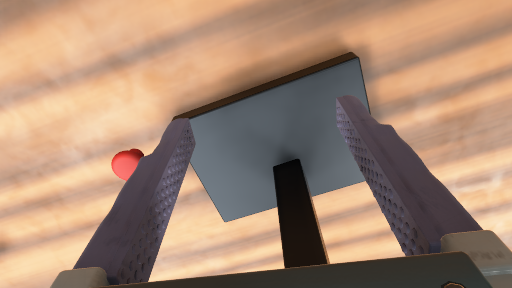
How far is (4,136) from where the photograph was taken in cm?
25.6

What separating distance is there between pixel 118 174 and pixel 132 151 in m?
0.013

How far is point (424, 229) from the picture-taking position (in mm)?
78

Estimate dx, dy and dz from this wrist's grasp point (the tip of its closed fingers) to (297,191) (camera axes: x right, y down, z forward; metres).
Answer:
(0.026, 0.047, 0.049)

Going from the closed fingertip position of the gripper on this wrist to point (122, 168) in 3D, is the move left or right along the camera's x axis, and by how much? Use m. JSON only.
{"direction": "left", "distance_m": 0.066}

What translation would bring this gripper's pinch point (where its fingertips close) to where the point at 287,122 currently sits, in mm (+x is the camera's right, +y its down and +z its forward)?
(20, -4, 67)

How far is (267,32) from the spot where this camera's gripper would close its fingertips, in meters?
0.085

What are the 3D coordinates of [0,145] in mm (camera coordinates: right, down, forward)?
(-219, 1, 260)

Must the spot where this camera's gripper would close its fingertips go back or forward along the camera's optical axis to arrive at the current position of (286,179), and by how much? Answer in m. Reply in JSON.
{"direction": "forward", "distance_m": 0.065}

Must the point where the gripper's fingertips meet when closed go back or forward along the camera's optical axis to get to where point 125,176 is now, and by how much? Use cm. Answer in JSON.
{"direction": "back", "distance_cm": 2.5}

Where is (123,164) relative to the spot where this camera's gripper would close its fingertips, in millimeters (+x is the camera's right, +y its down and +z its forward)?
(-65, 22, -28)

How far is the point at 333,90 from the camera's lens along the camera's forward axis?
222 millimetres

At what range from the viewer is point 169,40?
0.220 meters

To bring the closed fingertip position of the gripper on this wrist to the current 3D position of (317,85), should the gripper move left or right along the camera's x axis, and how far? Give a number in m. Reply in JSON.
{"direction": "right", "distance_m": 0.041}

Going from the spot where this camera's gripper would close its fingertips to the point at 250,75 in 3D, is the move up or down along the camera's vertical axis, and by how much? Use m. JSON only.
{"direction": "up", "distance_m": 0.040}

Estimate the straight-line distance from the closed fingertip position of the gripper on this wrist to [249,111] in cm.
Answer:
6.4

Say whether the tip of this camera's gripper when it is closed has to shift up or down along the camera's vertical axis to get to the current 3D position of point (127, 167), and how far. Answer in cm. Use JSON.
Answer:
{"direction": "down", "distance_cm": 2.3}

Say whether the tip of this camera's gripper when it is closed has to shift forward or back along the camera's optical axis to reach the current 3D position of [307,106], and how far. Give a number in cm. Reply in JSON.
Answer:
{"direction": "forward", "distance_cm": 6.1}
